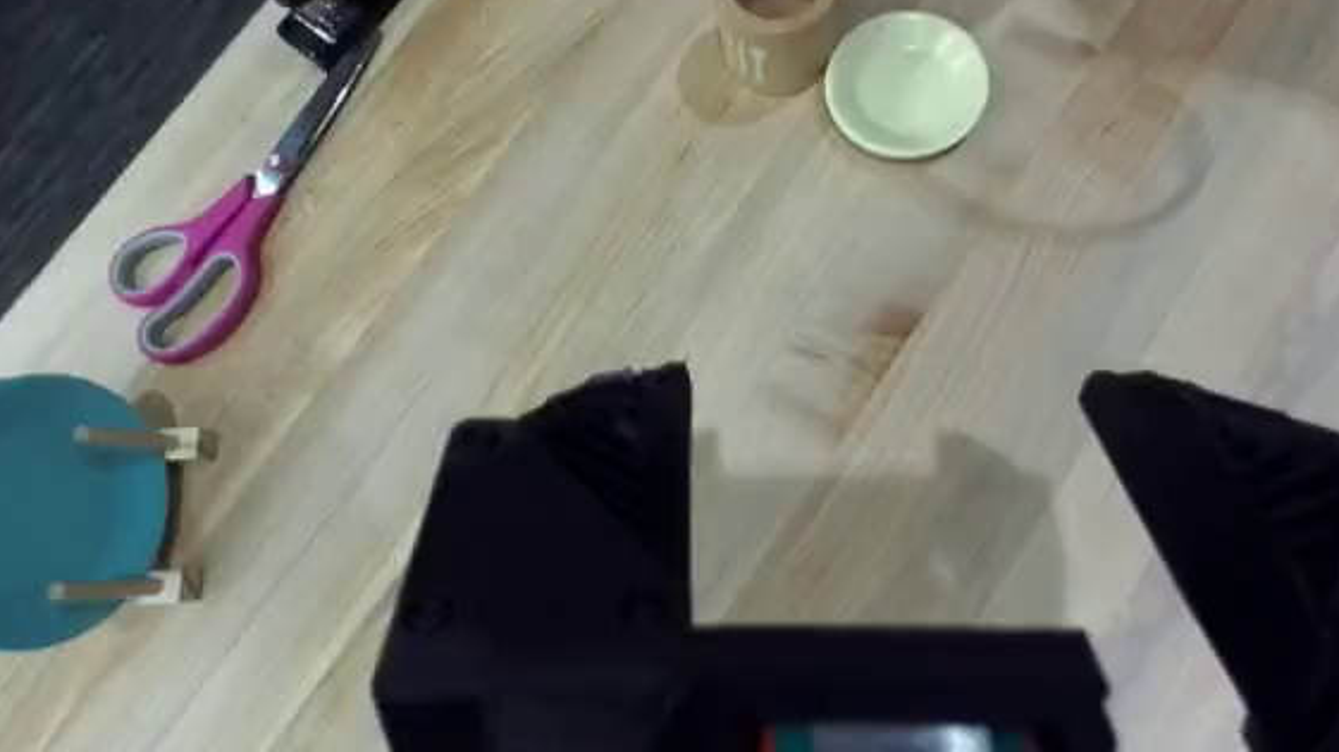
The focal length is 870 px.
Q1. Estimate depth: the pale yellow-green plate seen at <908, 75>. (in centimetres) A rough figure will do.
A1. 44

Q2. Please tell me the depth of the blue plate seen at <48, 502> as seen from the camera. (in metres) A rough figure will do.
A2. 0.37

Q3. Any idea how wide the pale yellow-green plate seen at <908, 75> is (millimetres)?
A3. 79

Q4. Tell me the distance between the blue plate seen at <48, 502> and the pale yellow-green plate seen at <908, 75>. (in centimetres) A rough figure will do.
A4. 44

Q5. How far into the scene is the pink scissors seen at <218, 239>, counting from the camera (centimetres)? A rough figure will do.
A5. 45

